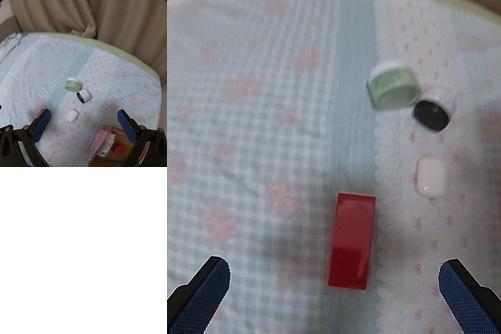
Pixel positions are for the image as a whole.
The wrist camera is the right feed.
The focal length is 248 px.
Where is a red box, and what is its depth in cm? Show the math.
Pixel: (351, 240)
Edge pixels: (346, 288), (356, 193)
Apparent size = sqrt((356 - 346)^2 + (288 - 193)^2) = 96 px
Physical size ≈ 10.9 cm
Distance from the camera = focal length * physical size / apparent size = 248 * 10.9 / 96 = 28.2 cm
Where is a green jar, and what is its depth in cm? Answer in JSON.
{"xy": [394, 88], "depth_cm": 31.1}
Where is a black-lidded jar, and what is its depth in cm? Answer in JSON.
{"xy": [433, 113], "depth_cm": 33.2}
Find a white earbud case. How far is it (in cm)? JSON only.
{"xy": [430, 181], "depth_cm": 34.5}
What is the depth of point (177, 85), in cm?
32.4
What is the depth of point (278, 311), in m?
0.277
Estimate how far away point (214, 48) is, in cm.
34.8
